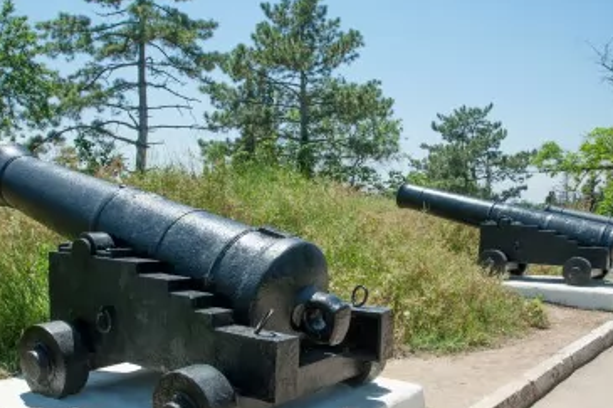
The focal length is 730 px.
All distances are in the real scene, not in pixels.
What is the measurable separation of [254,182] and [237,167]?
54 cm

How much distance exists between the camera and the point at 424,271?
22.9ft

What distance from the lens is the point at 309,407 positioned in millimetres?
3531

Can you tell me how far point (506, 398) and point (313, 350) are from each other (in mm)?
1524

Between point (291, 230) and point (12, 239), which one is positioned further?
point (291, 230)

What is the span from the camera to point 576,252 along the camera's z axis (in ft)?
30.6

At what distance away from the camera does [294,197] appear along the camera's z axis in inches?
350

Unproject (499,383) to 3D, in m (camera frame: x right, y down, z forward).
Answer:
(1.32, 1.23, 4.90)

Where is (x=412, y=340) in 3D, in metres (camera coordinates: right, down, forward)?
(0.89, 1.14, 6.04)

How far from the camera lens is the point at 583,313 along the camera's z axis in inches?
327

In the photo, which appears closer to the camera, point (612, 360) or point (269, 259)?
point (269, 259)

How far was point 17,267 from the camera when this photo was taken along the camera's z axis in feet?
17.3

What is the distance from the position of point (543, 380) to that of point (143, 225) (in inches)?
119

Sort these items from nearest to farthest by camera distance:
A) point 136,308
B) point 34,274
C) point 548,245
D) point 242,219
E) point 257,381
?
point 257,381, point 136,308, point 34,274, point 242,219, point 548,245

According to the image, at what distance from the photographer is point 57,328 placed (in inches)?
144

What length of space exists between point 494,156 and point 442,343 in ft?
116

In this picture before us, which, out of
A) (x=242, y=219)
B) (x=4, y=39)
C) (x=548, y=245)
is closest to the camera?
(x=242, y=219)

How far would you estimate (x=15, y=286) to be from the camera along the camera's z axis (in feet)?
16.2

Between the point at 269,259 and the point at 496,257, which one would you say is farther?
the point at 496,257

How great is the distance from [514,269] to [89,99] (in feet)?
57.5

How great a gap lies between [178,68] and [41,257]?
792 inches

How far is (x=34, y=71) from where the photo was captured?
49.7 ft

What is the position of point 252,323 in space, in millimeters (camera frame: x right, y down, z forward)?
(-232, 515, 3112)
